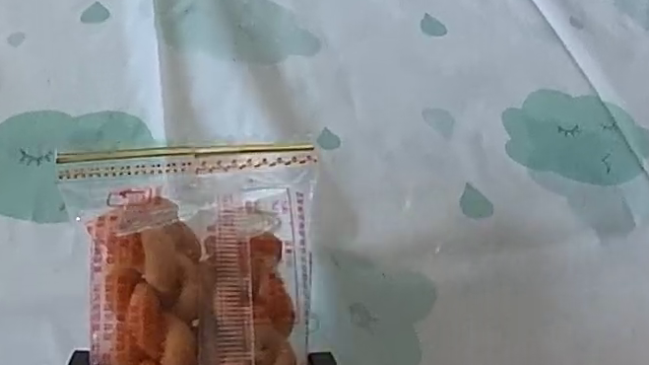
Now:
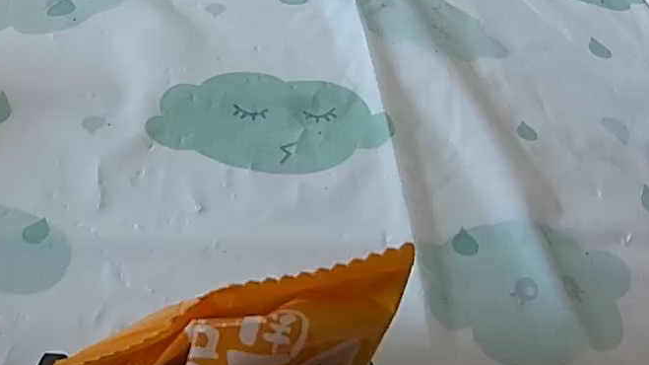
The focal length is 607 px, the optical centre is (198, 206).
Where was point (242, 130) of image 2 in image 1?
[27, 178]
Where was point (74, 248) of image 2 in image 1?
out of view
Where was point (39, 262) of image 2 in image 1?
out of view
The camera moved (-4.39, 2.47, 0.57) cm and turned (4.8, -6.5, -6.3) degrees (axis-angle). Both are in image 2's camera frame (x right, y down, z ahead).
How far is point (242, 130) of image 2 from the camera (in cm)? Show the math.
Match in image 1: (27, 178)
Lens distortion: small
Without the rotation = (27, 178) rotated by (-4.8, 6.5, 6.3) degrees = (101, 215)
Shift in x = 101 - 242 = -141 px
Pixels from centre = 101 - 198 = -97 px
Depth = (focal length · move right - pixels from centre · move ahead) / shift = (607 · (-4.39) - (-97) · 0.57) / (-141) = (-2664.73 - (-55.29)) / (-141) = -2609.44 / (-141) = 18.5 cm
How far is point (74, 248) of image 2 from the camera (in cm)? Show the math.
Match in image 1: out of view, so can't triangulate
Depth by eye ≈ 15.3 cm
